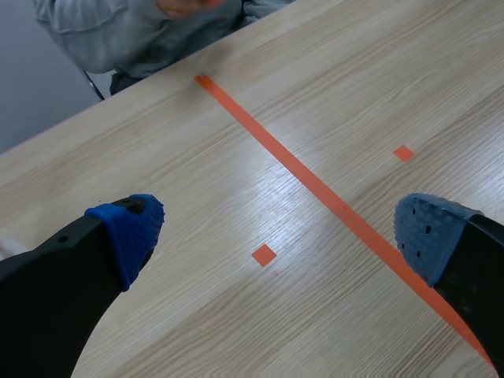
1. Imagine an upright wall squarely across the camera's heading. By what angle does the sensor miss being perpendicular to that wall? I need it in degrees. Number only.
34
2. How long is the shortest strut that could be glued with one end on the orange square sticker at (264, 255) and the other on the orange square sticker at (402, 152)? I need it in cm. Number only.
19.7
